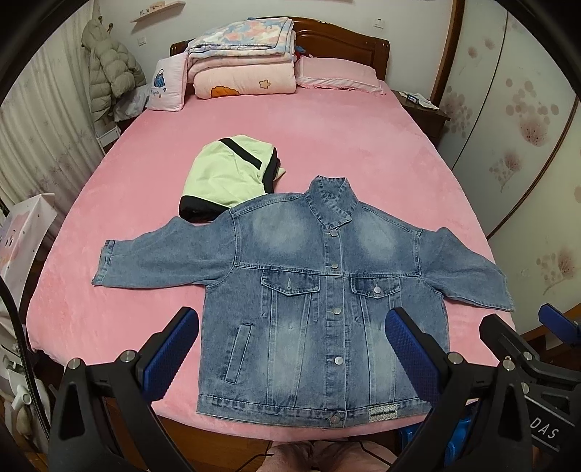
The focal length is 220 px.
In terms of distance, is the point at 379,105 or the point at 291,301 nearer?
the point at 291,301

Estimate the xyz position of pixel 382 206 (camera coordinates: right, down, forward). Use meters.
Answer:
(0.278, -0.114, 0.624)

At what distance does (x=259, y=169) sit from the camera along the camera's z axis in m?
0.617

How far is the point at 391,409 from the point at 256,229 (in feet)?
1.670

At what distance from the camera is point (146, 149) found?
0.811m

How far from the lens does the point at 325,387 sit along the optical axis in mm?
341

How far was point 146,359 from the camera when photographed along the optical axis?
6.6 cm

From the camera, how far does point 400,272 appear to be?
48.8 centimetres

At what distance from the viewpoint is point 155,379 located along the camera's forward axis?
0.064m

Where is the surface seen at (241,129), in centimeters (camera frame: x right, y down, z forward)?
(-20.7, -49.4, 86.3)

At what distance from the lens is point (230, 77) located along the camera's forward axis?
0.990 meters

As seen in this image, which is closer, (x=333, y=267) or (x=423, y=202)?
(x=333, y=267)

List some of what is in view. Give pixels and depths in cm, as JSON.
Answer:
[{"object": "denim jacket", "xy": [309, 291], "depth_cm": 46.7}]

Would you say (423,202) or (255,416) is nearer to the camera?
(255,416)

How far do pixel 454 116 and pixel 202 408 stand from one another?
7.580 feet

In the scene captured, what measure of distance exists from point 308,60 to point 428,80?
1149 millimetres

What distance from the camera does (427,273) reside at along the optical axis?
0.476m

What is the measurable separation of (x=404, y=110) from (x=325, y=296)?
1316mm
